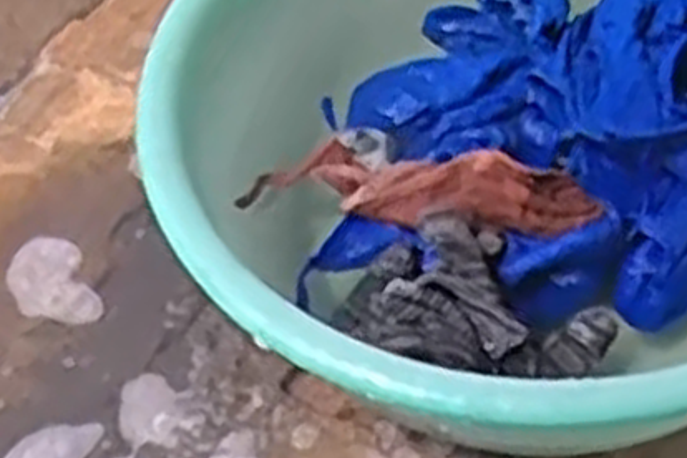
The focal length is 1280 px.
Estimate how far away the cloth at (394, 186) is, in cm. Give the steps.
Opposite edges: (259, 176), (602, 206)
Actual span ≈ 16.4 cm
Span in the image = √((602 − 259)² + (206 − 176)²) = 344 px
Distance from the camera = focal length × actual span / span in the image = 1280 × 16.4 / 344 = 61.0 cm
